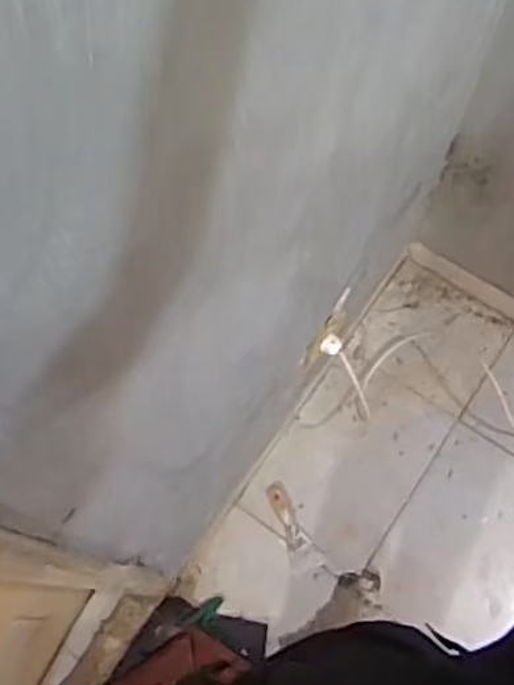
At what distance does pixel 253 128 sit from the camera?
501 mm

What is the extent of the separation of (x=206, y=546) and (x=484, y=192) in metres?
0.860

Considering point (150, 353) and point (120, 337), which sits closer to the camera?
point (120, 337)

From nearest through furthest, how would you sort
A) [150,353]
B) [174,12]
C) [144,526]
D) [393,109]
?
[174,12], [150,353], [393,109], [144,526]

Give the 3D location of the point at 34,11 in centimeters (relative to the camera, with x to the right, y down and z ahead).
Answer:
(-8.3, -12.4, 27.5)

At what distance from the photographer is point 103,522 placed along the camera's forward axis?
2.553 feet

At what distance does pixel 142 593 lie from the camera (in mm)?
1398

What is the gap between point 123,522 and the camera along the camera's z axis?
0.836 meters

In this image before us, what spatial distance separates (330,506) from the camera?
1507mm

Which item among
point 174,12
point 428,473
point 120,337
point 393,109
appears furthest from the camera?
point 428,473

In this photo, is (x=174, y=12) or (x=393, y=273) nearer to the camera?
(x=174, y=12)

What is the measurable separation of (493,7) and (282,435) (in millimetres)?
895

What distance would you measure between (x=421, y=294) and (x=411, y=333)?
104 millimetres

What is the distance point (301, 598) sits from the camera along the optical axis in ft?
4.728

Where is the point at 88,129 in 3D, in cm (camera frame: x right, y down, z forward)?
(-7.9, -10.1, 34.7)

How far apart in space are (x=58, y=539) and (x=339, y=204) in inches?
18.02

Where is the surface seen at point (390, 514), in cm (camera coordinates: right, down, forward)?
(27.1, 34.9, 150.3)

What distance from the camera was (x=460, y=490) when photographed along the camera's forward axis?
1516 mm

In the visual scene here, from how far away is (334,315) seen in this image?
4.034 ft

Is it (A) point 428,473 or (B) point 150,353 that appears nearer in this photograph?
(B) point 150,353

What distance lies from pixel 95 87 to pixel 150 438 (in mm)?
466

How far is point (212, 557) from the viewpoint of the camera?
1.469 meters

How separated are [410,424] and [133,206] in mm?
1219
